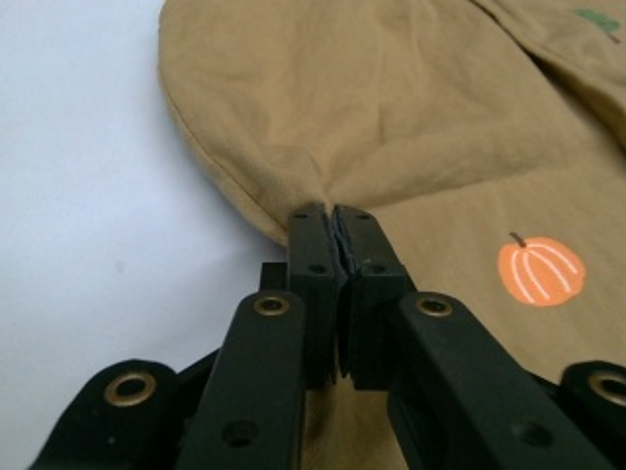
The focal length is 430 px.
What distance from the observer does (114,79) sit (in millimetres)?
163

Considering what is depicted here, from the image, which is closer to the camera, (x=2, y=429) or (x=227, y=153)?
(x=2, y=429)

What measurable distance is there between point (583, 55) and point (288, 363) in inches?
8.04

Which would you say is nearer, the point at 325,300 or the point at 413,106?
the point at 325,300

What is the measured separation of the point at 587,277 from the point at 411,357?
0.080 meters

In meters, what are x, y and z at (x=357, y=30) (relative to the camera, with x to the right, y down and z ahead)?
(0.018, -0.086, 0.179)

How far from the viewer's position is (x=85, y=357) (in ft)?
0.347

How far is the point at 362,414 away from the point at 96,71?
0.521ft

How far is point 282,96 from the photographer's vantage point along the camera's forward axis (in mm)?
156

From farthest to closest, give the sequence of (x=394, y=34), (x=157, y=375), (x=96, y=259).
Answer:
1. (x=394, y=34)
2. (x=96, y=259)
3. (x=157, y=375)

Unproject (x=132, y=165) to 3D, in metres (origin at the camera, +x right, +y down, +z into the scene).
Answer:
(-0.061, -0.023, 0.141)

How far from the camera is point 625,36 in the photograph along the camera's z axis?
0.708 ft

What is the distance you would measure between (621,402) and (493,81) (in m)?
0.144

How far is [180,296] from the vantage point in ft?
0.387

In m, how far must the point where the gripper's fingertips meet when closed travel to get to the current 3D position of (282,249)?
0.015

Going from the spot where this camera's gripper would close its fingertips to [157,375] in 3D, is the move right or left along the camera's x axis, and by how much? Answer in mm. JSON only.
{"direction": "left", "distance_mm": 29}

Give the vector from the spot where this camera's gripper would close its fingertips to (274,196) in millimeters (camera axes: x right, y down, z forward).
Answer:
(-16, -13, 6)

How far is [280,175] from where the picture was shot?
0.120 meters

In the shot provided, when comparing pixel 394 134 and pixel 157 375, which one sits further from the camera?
pixel 394 134

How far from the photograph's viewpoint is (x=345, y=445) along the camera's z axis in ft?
0.285

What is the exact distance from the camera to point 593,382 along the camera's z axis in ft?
0.203

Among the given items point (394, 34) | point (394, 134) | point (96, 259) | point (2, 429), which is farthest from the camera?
point (394, 34)

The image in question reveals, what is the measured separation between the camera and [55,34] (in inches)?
6.84

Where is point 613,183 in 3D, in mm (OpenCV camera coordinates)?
(106, -18, 153)

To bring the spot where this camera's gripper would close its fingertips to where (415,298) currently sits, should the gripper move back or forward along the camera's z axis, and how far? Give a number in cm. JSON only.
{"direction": "back", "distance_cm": 3.5}

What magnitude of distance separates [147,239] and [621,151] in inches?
6.95

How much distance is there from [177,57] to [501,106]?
0.414 feet
